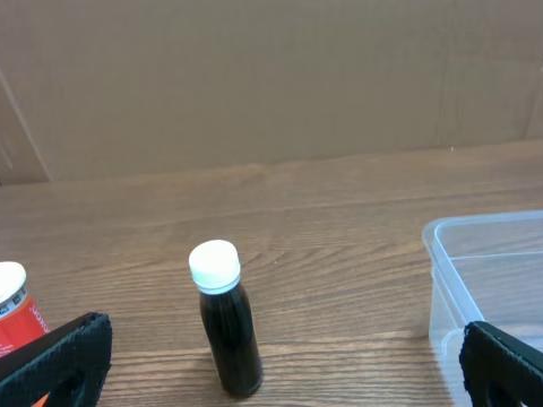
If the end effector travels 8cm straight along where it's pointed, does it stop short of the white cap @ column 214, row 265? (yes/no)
yes
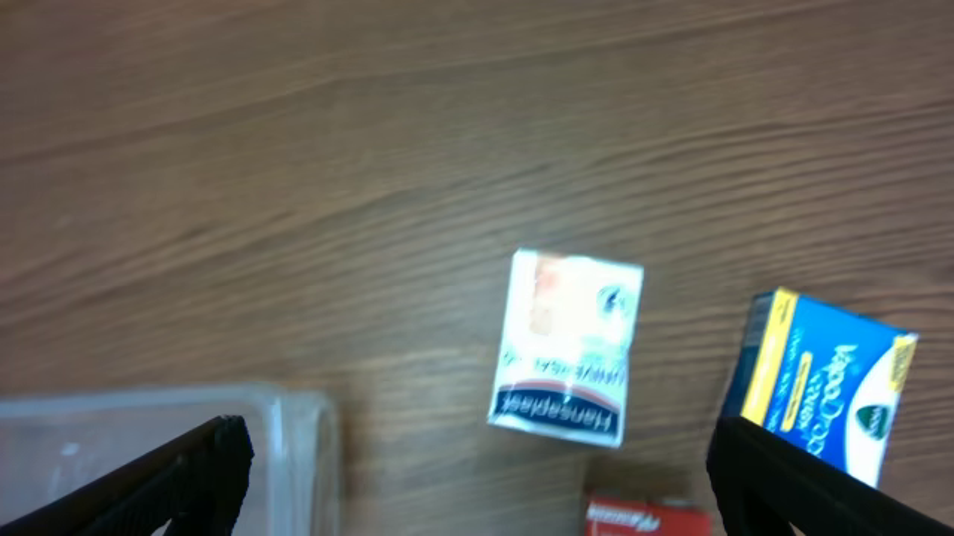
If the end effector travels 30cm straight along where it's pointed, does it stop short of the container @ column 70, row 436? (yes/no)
no
